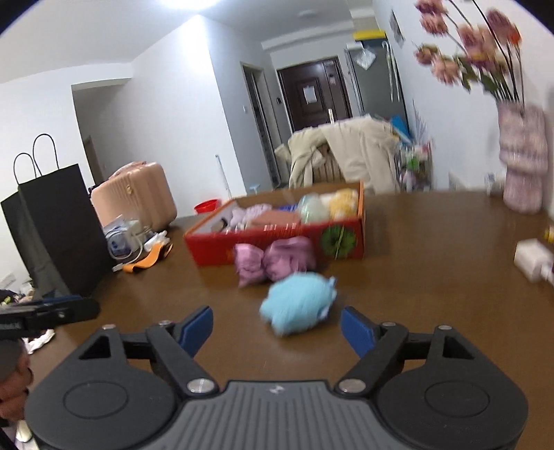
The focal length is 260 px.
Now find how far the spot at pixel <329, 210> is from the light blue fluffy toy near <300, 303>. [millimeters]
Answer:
272 mm
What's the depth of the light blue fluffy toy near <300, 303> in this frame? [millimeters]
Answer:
281 mm
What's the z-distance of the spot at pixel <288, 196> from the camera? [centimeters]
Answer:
61.0 cm
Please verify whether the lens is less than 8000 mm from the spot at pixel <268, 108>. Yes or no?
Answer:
yes
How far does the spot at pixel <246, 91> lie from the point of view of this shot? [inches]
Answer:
121.5 in
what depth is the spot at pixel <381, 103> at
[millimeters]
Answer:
2417 mm
